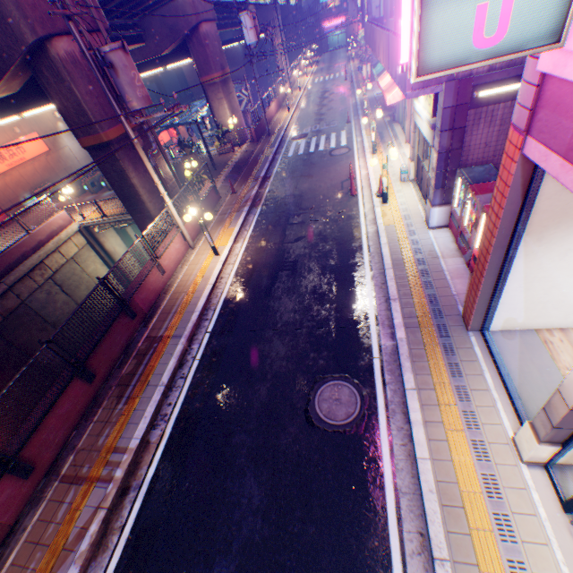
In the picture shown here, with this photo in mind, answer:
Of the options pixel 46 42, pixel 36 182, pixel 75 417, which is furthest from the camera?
pixel 36 182

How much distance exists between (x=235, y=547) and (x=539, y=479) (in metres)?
5.37

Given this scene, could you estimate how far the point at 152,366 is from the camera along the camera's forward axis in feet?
28.1

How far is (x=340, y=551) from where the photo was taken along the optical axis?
4852 millimetres

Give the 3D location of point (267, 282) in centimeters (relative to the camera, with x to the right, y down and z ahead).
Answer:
(-71, -15, 1055)

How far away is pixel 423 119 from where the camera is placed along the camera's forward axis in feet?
30.6

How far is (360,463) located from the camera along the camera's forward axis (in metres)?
5.71

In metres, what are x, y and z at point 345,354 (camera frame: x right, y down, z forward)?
(1.55, 1.81, 7.58)

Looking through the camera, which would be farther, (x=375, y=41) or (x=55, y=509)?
(x=375, y=41)

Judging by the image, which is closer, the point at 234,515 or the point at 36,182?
the point at 234,515

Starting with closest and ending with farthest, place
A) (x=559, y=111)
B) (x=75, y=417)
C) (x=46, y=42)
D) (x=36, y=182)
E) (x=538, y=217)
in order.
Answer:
1. (x=559, y=111)
2. (x=538, y=217)
3. (x=75, y=417)
4. (x=46, y=42)
5. (x=36, y=182)

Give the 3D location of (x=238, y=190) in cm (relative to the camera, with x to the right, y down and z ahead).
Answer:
(-288, -579, 1725)

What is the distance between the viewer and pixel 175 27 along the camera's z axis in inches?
750

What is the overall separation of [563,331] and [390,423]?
4483 millimetres

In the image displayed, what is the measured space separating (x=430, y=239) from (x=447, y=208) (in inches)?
44.5

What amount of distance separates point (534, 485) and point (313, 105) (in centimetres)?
3415

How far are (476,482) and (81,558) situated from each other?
7.42 metres

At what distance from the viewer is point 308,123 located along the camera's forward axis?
83.9ft

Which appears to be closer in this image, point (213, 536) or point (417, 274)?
point (213, 536)

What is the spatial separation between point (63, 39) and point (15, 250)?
11.6 metres

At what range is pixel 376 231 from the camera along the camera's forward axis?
11234 millimetres

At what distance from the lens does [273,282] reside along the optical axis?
10469mm

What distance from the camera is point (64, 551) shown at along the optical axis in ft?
18.4
